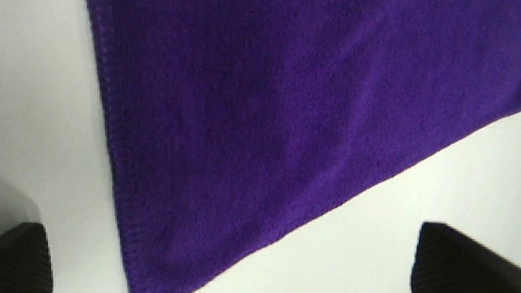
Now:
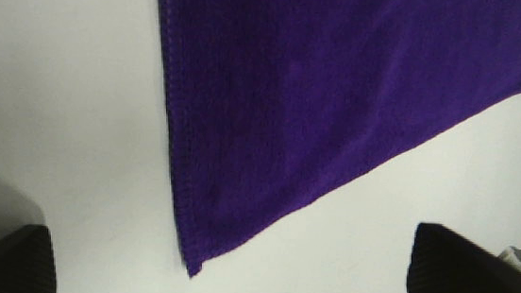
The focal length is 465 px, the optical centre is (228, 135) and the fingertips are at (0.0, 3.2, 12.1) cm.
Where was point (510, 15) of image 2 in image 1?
[493, 39]
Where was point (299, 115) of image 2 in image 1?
[261, 150]
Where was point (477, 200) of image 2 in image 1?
[469, 222]
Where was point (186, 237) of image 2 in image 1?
[136, 284]
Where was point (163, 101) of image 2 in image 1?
[105, 141]
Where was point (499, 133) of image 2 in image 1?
[490, 156]
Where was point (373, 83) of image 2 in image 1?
[343, 114]
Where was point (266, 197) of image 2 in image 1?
[227, 236]
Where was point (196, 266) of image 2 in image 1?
out of view
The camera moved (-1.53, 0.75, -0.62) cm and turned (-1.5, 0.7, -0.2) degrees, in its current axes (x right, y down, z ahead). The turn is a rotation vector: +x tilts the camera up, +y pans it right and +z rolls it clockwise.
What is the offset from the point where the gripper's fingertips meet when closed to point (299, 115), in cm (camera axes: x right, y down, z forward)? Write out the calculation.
Match in image 1: (261, 150)
Lens distortion: small
Without the rotation = (261, 150) rotated by (1.5, -0.7, 0.2) degrees = (255, 138)
Parallax in x = 255 - 299 = -44 px
Pixels from centre = 255 - 228 = 27 px
Depth = (focal length * move right - pixels from centre * move ahead) / parallax = (465 * (-1.53) - 27 * (-0.62)) / (-44) = (-711.45 - (-16.74)) / (-44) = -694.71 / (-44) = 15.8 cm
Right of the camera = (x - centre x) * depth / focal length = (299 - 228) * 15.8 / 465 = 2.4 cm
Down from the camera = (y - centre y) * depth / focal length = (115 - 135) * 15.8 / 465 = -0.7 cm
From the fingertips = (right, down, depth) - fingertips = (2.4, -0.7, 15.8) - (0.0, 3.2, 12.1) = (2.4, -3.9, 3.7) cm
Would closing now pinch that exact spot? no
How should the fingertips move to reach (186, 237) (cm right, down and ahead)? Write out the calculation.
Match in image 1: (136, 284)
Lens distortion: small
Without the rotation = (136, 284) rotated by (1.5, -0.7, 0.2) degrees = (130, 271)
Parallax in x = 130 - 186 = -56 px
Pixels from centre = 130 - 228 = -98 px
Depth = (focal length * move right - pixels from centre * move ahead) / parallax = (465 * (-1.53) - (-98) * (-0.62)) / (-56) = (-711.45 - 60.76) / (-56) = -772.21 / (-56) = 13.8 cm
Right of the camera = (x - centre x) * depth / focal length = (186 - 228) * 13.8 / 465 = -1.2 cm
Down from the camera = (y - centre y) * depth / focal length = (237 - 135) * 13.8 / 465 = 3.0 cm
From the fingertips = (right, down, depth) - fingertips = (-1.2, 3.0, 13.8) - (0.0, 3.2, 12.1) = (-1.2, -0.2, 1.7) cm
Would closing now pinch that exact spot? no
